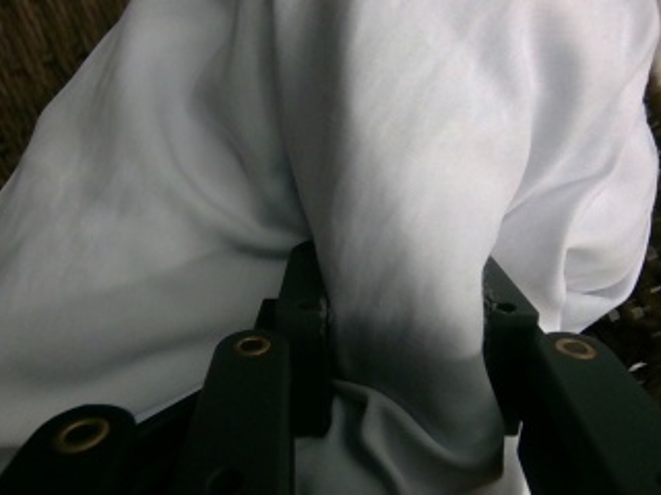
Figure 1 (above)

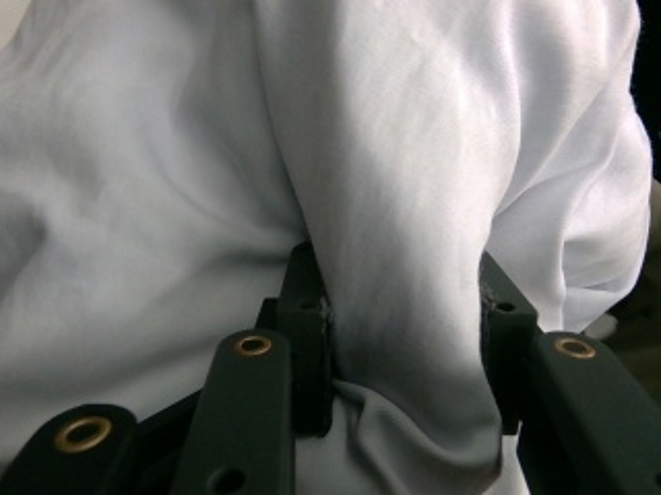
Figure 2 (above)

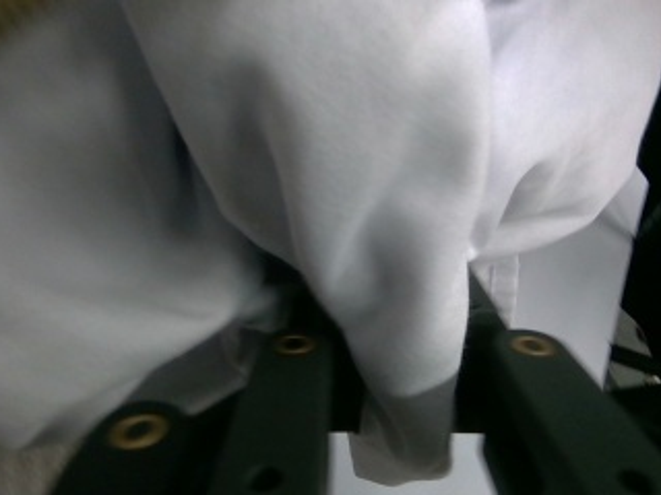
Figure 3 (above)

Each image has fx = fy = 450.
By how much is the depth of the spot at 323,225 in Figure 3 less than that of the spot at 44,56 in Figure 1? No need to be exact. 102 mm
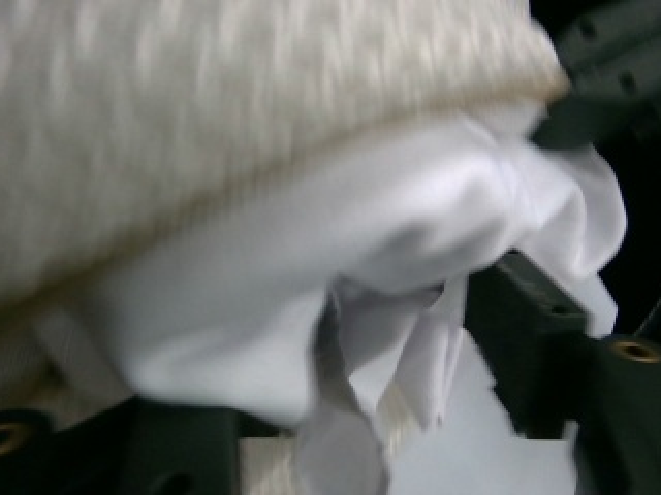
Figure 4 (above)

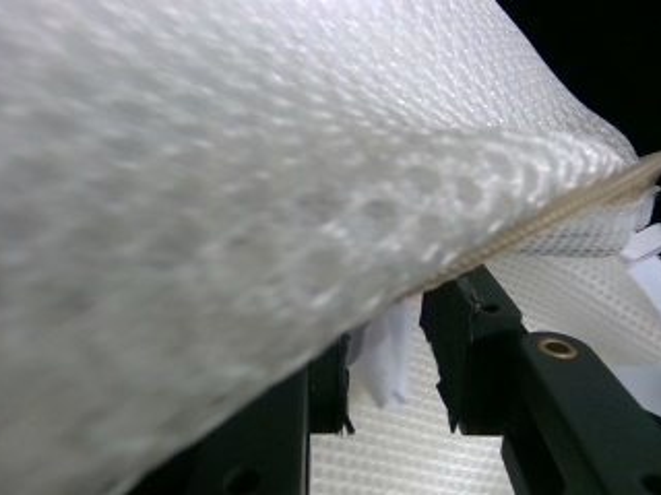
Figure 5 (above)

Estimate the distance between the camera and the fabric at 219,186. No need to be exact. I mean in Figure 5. About 81 mm
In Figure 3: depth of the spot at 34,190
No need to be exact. About 76 mm
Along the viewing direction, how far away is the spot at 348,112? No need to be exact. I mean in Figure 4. About 61 mm
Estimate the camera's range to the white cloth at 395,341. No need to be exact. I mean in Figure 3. About 72 mm
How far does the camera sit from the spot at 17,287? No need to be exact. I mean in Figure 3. About 78 mm
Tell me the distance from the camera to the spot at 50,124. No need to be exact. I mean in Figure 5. About 74 mm
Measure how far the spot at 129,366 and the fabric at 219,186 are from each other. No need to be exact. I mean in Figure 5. About 34 mm
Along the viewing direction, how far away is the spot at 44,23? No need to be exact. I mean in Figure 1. About 170 mm
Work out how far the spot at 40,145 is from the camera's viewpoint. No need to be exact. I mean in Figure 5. About 72 mm
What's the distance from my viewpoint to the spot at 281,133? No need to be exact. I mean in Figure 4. About 59 mm
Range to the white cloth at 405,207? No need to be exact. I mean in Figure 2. About 72 mm
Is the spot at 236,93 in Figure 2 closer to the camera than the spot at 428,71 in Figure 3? Nope
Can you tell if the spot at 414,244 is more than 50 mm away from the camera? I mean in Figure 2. Yep
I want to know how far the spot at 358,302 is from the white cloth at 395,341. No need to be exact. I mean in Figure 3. About 9 mm
